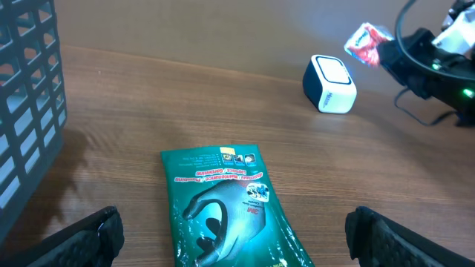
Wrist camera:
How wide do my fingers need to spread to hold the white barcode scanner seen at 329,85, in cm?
11.1
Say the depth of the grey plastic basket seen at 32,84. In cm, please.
22.5
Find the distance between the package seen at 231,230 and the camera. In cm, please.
24.6
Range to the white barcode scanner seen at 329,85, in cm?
50.4
